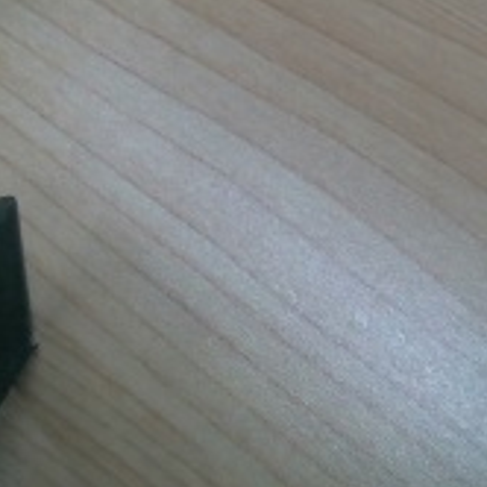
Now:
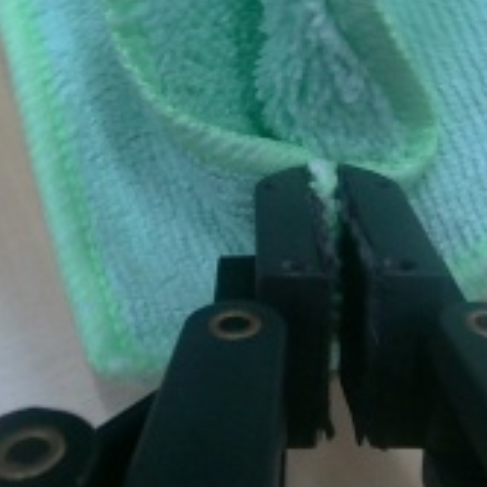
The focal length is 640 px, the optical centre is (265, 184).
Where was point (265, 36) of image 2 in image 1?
out of view
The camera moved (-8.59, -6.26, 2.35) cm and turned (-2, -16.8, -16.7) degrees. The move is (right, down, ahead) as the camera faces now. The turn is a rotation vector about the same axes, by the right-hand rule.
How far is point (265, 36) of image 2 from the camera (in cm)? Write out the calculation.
In image 1: out of view, so can't triangulate
Estimated depth: about 11.0 cm
